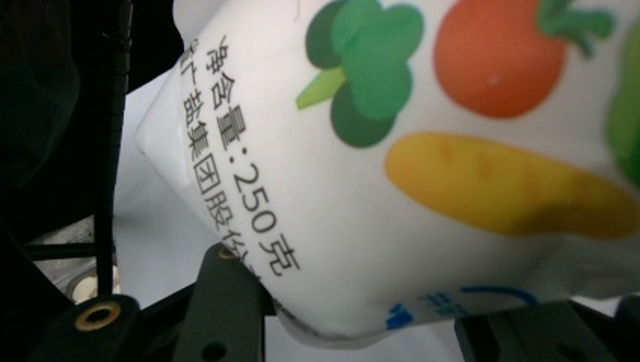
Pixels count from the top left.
camera-to-spot at (x=441, y=347) distance ... 5 inches
camera-to-spot at (x=130, y=189) distance ... 10 inches
camera-to-spot at (x=159, y=269) distance ... 7 inches
camera-to-spot at (x=189, y=272) distance ... 7 inches
camera-to-spot at (x=80, y=272) distance ... 45 inches
camera-to-spot at (x=139, y=219) distance ... 9 inches
the spot at (x=278, y=347) camera distance ... 5 inches
